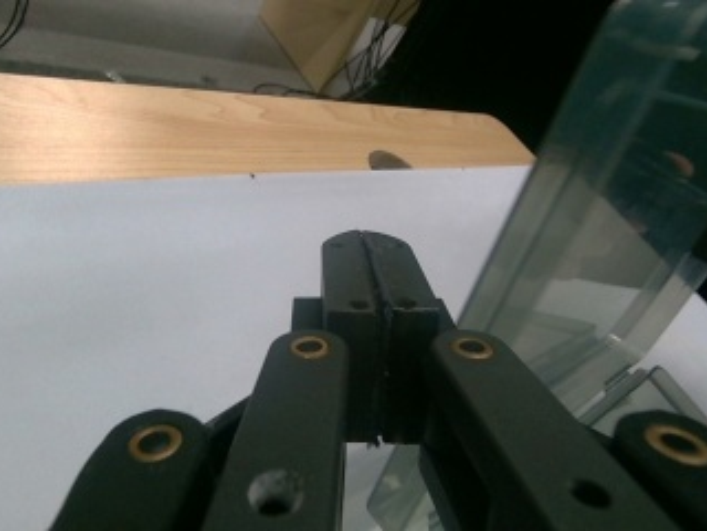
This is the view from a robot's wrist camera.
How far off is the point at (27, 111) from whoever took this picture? Approximately 230 millimetres.
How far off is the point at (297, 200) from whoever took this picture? Approximately 261 millimetres.
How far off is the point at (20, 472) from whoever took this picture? Approximately 124 millimetres.
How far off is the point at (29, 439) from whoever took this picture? Approximately 130 millimetres.
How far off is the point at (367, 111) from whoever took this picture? Approximately 421 millimetres.
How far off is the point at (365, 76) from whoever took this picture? Approximately 1713 millimetres.
